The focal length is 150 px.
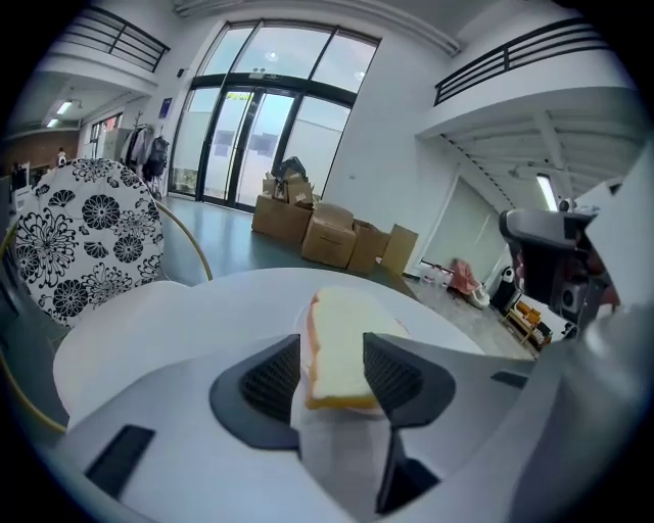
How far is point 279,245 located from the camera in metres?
2.01

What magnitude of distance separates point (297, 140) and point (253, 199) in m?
1.40

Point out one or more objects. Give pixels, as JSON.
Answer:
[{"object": "tan crust", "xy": [341, 352]}]

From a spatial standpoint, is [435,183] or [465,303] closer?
[435,183]

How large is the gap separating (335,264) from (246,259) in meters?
1.03

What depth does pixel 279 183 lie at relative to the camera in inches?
79.97

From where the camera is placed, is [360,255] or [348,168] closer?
[360,255]

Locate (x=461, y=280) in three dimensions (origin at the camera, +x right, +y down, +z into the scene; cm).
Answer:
(330.2, 50.0, 314.5)

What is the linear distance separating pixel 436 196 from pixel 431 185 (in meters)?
0.26

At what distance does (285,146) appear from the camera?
2.36 metres

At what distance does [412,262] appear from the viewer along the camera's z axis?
10.237ft

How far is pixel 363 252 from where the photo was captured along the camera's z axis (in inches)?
76.76

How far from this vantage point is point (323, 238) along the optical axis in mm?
1748

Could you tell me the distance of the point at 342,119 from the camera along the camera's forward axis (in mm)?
2183

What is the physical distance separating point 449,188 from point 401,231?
1399 millimetres

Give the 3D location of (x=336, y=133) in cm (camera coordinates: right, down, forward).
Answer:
(13.7, -227.2, 229.0)

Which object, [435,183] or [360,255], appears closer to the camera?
[360,255]

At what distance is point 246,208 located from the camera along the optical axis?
9.162ft
